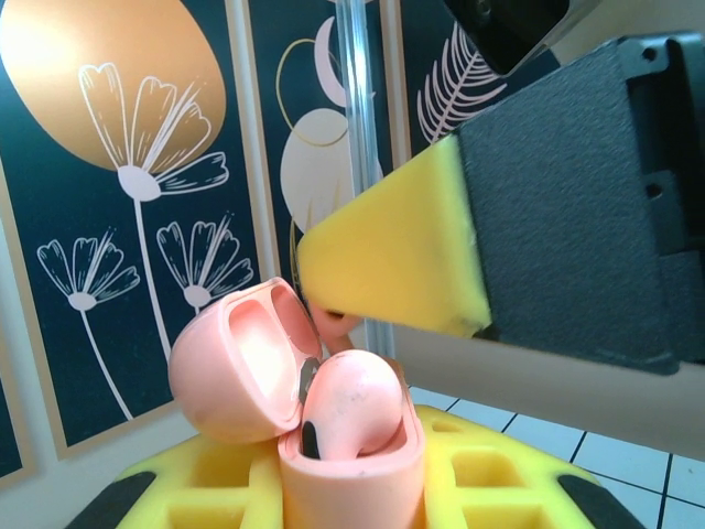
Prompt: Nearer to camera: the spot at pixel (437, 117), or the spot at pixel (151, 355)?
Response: The spot at pixel (151, 355)

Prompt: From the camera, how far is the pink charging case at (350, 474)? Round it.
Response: 0.05 meters

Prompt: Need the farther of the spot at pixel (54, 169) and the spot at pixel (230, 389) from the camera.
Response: The spot at pixel (54, 169)

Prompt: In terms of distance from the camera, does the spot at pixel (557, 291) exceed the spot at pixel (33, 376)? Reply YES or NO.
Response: NO

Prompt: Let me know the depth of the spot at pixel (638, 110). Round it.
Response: 0.08 meters

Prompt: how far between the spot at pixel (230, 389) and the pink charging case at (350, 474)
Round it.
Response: 0.02 meters

